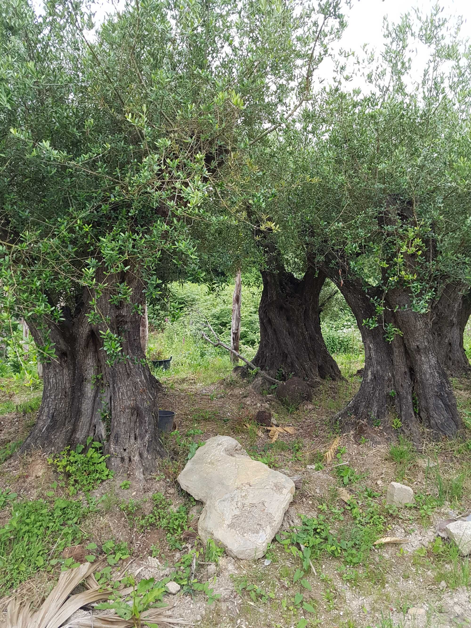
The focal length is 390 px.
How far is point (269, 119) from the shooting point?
6152 mm

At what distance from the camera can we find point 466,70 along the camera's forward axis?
6180 mm

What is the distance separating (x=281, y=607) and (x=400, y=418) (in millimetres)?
3997

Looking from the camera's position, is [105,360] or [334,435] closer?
[105,360]

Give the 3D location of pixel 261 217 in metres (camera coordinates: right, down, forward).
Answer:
(0.42, -1.58, 6.38)

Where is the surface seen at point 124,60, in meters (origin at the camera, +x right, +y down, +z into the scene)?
(-1.33, -3.03, 4.68)

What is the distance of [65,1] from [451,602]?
7.61 meters

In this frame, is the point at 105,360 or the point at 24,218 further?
the point at 105,360

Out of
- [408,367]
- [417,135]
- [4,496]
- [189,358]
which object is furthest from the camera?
[189,358]

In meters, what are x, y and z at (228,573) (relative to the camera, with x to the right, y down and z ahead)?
(-0.08, 2.70, 4.07)

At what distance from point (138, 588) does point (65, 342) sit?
367 cm

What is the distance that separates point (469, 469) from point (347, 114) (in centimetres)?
554

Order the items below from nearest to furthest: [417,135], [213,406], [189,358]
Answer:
[417,135], [213,406], [189,358]

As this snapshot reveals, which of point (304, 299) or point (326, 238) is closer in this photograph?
point (326, 238)

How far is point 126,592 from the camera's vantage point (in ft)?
12.4

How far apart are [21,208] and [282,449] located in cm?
546

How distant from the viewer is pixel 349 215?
624 cm

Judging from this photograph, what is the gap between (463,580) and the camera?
3881 mm

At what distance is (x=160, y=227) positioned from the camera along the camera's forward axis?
179 inches

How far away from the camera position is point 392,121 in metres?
5.62

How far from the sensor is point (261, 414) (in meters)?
8.13

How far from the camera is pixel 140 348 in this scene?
6.25 m

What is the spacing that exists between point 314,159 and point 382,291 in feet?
8.14
